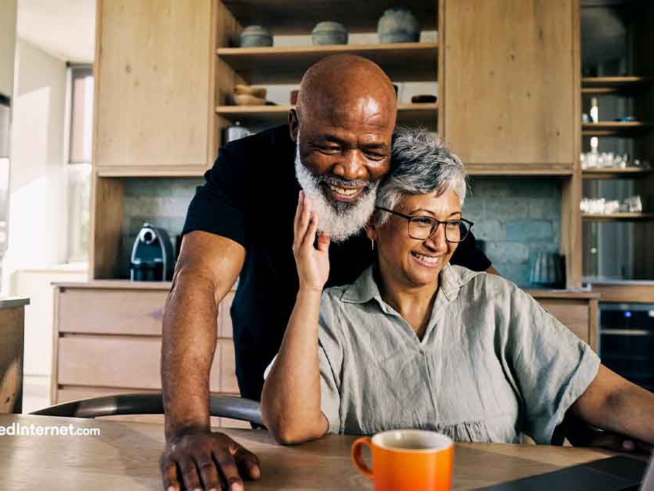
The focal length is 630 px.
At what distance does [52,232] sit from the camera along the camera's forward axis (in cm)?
605

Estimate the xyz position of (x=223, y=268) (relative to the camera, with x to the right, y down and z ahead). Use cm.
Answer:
(-25, 6, 154)

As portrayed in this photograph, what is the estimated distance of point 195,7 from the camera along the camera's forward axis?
3445mm

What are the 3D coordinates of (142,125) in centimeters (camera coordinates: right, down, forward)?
(-102, -66, 349)

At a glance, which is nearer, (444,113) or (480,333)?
(480,333)

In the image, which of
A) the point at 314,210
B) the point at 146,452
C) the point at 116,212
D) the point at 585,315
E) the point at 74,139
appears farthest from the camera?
the point at 74,139

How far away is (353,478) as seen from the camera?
33.8 inches

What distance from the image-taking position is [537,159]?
10.6ft

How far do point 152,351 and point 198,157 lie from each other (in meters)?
1.06

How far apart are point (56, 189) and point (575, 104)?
4888 mm

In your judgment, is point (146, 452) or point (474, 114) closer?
point (146, 452)

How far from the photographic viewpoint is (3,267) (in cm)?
485

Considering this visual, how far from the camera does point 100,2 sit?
3516 millimetres

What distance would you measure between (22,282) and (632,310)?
4872 millimetres

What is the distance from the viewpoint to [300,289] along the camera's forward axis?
3.77ft

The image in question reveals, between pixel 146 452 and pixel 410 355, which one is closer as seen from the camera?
pixel 146 452

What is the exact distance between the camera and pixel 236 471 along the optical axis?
825 mm

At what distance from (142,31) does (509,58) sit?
1989 millimetres

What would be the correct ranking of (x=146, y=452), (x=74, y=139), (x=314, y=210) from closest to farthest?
(x=146, y=452)
(x=314, y=210)
(x=74, y=139)

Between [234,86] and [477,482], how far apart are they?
10.5 ft

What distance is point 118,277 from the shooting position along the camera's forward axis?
3.82 meters

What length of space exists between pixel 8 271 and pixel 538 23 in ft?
14.9

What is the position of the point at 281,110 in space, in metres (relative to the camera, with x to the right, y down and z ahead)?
(-0.25, -0.73, 3.40)
